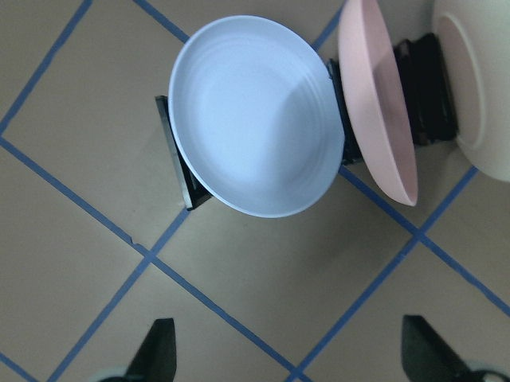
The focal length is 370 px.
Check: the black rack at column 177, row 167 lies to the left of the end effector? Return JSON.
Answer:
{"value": true}
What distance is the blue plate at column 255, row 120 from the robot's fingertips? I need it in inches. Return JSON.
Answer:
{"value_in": 10.7}
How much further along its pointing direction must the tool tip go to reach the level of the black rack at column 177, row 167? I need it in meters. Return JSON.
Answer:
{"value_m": 0.224}
